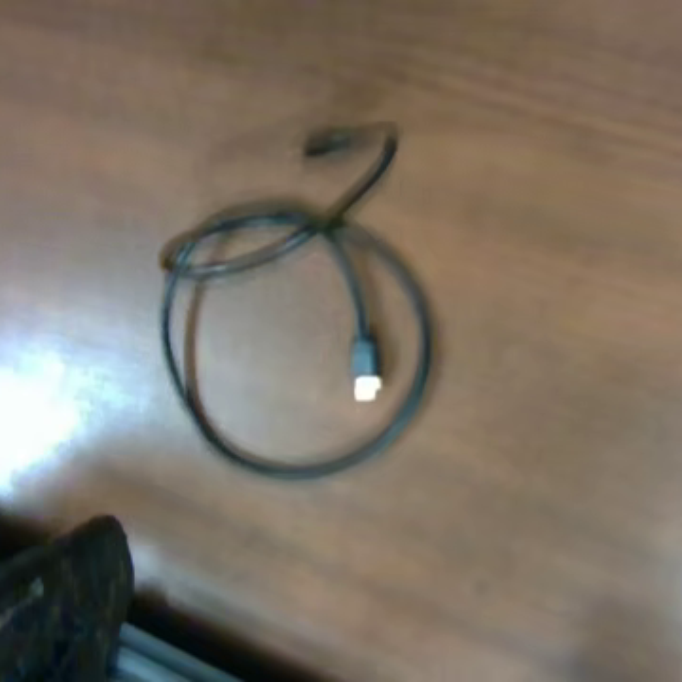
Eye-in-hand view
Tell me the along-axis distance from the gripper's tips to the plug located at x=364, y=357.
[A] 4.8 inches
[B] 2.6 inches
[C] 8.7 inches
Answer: [C] 8.7 inches
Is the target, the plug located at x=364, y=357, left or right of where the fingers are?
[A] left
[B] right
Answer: [A] left
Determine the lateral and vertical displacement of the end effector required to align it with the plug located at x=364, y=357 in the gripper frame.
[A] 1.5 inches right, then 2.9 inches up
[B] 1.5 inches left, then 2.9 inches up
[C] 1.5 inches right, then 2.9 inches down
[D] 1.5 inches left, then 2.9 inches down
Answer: [D] 1.5 inches left, then 2.9 inches down
